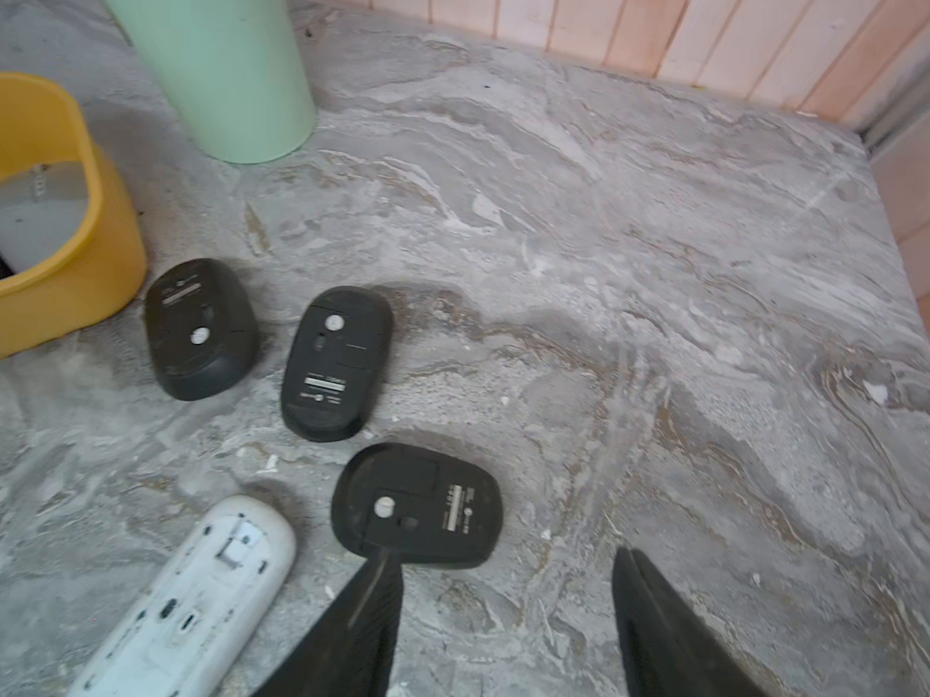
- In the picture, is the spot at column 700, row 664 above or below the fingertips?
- below
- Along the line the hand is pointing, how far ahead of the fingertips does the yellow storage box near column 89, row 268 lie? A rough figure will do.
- 17 cm
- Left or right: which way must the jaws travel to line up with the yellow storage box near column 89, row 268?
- left
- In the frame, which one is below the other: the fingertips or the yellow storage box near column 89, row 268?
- the fingertips
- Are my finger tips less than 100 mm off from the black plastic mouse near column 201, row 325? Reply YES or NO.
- NO
